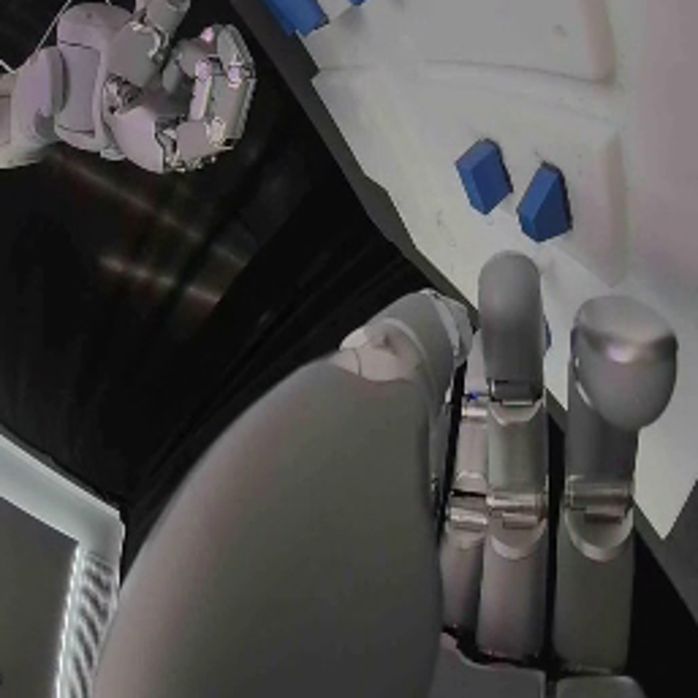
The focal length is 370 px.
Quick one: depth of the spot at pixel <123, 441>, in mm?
1009 millimetres
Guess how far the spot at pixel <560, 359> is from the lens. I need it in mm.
218 millimetres
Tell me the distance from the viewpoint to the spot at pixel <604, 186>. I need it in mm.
97 millimetres
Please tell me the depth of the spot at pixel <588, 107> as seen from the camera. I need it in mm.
93 millimetres
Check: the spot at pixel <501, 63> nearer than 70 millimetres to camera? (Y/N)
N
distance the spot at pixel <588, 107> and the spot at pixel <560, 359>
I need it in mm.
154 millimetres
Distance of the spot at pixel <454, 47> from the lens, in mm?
126 millimetres
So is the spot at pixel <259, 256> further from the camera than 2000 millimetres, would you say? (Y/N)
N
